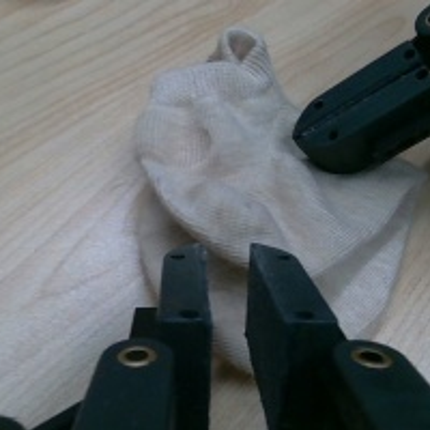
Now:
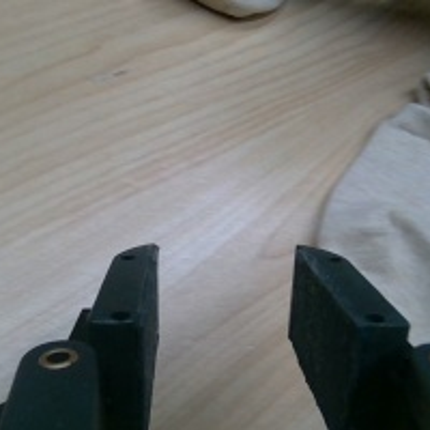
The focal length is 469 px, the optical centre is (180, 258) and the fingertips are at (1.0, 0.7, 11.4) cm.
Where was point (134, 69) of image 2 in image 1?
out of view
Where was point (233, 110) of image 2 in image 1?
[29, 107]
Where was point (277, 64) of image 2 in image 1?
[92, 41]
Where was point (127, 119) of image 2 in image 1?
out of view
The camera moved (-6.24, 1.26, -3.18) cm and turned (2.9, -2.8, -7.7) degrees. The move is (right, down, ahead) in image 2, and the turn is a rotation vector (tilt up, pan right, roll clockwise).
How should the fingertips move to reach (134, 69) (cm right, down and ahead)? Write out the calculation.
In image 1: out of view, so can't triangulate
Depth by eye: about 21.2 cm
Right of the camera = (x - centre x) * depth / focal length = (134 - 180) * 21.2 / 469 = -2.1 cm
Down from the camera = (y - centre y) * depth / focal length = (69 - 258) * 21.2 / 469 = -8.5 cm
From the fingertips = (right, down, depth) - fingertips = (-2.1, -8.5, 21.2) - (1.0, 0.7, 11.4) = (-3.1, -9.2, 9.8) cm
Is that point where the fingertips would close? no
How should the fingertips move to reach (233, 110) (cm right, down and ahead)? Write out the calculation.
In image 1: (29, 107)
Lens distortion: small
Without the rotation = (29, 107) rotated by (-2.9, 2.8, 7.7) degrees = (75, 118)
Parallax in x = 75 - 233 = -158 px
Pixels from centre = 75 - 180 = -105 px
Depth = (focal length * move right - pixels from centre * move ahead) / parallax = (469 * (-6.24) - (-105) * (-3.18)) / (-158) = (-2926.56 - 333.9) / (-158) = -3260.46 / (-158) = 20.6 cm
Right of the camera = (x - centre x) * depth / focal length = (233 - 180) * 20.6 / 469 = 2.3 cm
Down from the camera = (y - centre y) * depth / focal length = (110 - 258) * 20.6 / 469 = -6.5 cm
From the fingertips = (right, down, depth) - fingertips = (2.3, -6.5, 20.6) - (1.0, 0.7, 11.4) = (1.3, -7.2, 9.2) cm
Is that point where the fingertips would close? no
